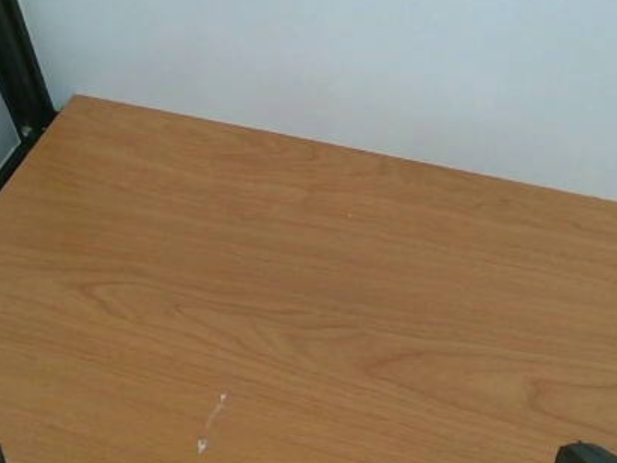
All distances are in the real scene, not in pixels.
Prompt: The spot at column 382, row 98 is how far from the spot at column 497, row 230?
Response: approx. 0.139 m

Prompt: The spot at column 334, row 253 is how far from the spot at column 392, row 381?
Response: approx. 0.110 m

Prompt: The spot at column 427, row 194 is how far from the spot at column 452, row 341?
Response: approx. 0.140 m

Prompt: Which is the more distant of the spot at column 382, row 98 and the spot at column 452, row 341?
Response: the spot at column 382, row 98

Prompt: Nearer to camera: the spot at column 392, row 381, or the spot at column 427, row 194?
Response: the spot at column 392, row 381

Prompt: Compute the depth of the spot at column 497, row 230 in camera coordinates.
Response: approx. 0.473 m

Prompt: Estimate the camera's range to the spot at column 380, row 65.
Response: approx. 0.460 m

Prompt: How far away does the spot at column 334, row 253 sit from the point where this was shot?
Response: approx. 0.444 m

